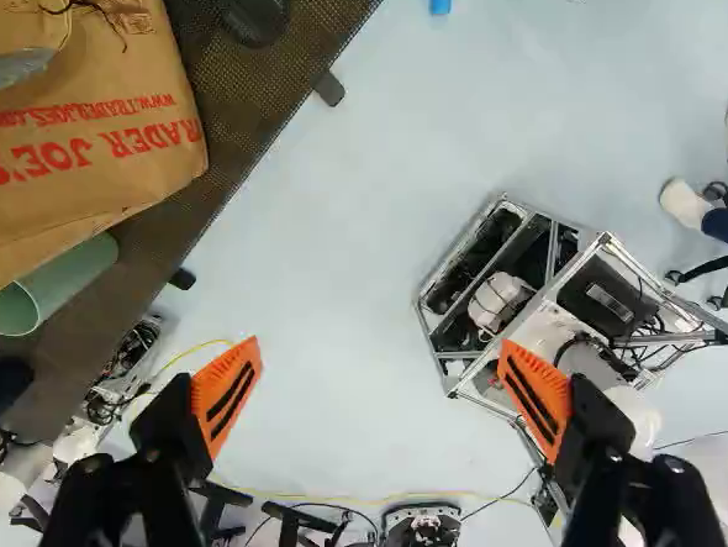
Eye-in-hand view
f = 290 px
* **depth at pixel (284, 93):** 396 millimetres
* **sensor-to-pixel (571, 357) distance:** 610 millimetres
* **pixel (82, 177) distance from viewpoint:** 263 millimetres
